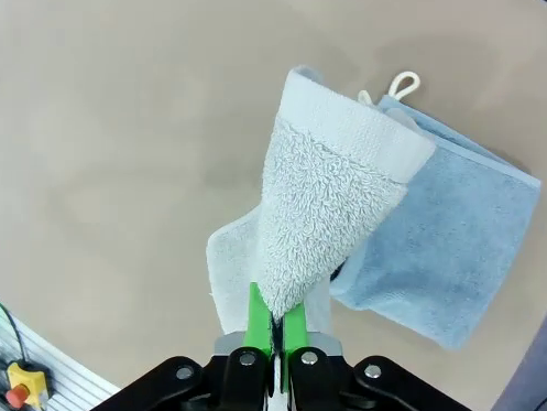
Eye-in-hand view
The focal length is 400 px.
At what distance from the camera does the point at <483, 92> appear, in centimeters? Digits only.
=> 33.0
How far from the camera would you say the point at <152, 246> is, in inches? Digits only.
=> 16.7
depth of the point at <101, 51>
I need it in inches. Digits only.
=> 16.4
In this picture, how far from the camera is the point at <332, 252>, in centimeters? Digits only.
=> 12.8
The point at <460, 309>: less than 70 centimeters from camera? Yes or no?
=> yes
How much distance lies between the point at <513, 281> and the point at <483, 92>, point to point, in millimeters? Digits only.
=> 188
